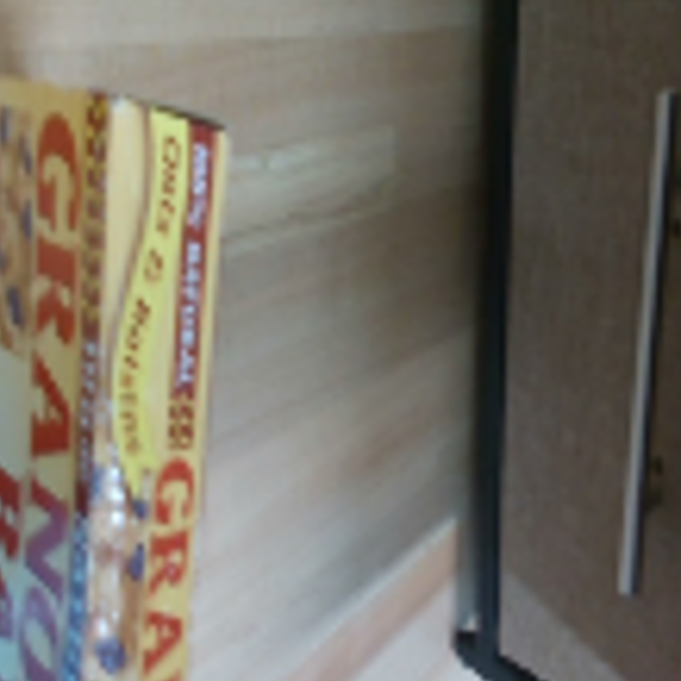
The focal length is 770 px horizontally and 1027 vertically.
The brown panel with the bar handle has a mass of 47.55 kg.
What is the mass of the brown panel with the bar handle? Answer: Its mass is 47.55 kg.
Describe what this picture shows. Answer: A yellow box with red lettering stands at the left in front of a wood-grain surface, with a brown panel that has a long bar handle at the right.
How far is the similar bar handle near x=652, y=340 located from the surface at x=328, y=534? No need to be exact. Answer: 205 mm
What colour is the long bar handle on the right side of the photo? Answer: Silver or grey
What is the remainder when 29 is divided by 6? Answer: Five
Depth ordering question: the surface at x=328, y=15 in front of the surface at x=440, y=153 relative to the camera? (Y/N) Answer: Y
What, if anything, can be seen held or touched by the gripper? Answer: No gripper is visible in the photo, so nothing can be seen being held or touched by one.
